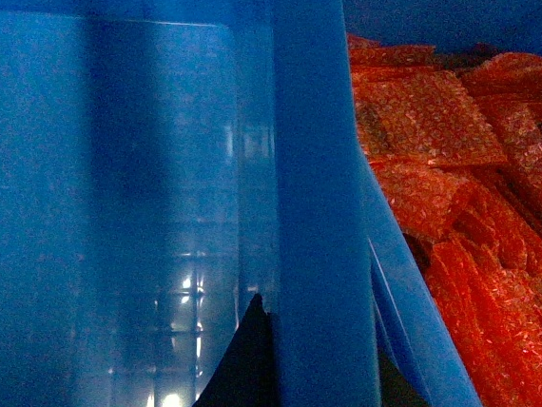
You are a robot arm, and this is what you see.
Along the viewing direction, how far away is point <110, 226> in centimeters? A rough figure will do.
22
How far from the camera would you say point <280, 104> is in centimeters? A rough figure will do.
7
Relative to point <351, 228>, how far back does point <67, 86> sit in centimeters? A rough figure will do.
17
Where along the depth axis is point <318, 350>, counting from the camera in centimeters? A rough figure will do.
6
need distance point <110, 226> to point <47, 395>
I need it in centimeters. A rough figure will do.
9
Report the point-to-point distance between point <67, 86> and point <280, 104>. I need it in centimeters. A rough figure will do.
22
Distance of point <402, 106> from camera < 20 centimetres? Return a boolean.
false
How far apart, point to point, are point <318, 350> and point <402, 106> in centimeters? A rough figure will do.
37
